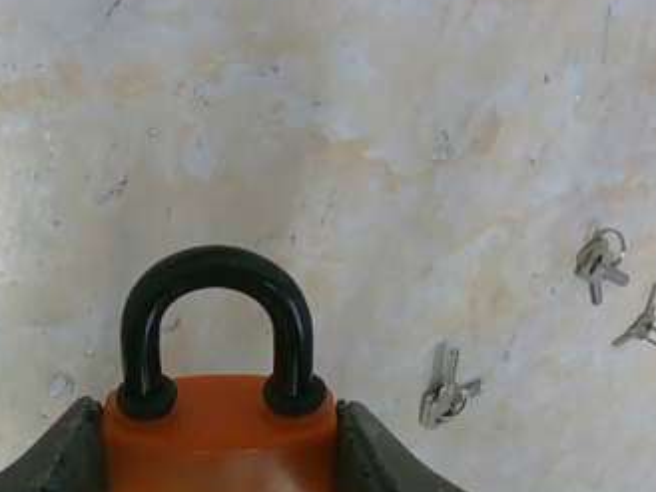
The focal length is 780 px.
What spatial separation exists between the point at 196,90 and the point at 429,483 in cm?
16.7

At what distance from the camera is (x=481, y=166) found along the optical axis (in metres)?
0.338

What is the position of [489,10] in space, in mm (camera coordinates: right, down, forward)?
(59, -87, 311)

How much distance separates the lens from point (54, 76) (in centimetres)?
20.9

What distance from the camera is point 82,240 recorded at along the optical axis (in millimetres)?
228

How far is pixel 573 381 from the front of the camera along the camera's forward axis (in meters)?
0.447

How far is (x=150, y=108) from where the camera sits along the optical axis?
0.757 feet

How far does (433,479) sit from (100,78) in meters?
0.159

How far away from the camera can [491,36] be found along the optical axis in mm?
316

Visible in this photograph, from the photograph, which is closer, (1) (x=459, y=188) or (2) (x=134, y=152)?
(2) (x=134, y=152)

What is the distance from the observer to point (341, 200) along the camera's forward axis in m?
0.292

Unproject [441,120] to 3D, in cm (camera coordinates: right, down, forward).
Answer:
(4.2, -4.8, 31.3)

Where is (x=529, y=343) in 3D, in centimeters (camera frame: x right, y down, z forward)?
(10.0, 5.0, 40.6)

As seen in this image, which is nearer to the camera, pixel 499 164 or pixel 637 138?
pixel 499 164

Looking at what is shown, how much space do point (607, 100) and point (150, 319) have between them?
0.309m

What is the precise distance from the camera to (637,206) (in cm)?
42.7

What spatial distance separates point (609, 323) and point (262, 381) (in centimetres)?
35.3

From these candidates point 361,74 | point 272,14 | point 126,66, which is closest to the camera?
point 126,66

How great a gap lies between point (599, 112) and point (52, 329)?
0.877ft

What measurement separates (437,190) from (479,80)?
0.146 feet

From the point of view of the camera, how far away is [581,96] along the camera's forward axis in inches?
14.39

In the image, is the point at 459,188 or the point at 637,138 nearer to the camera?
the point at 459,188

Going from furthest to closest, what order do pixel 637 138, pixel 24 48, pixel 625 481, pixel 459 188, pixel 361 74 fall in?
pixel 625 481 → pixel 637 138 → pixel 459 188 → pixel 361 74 → pixel 24 48
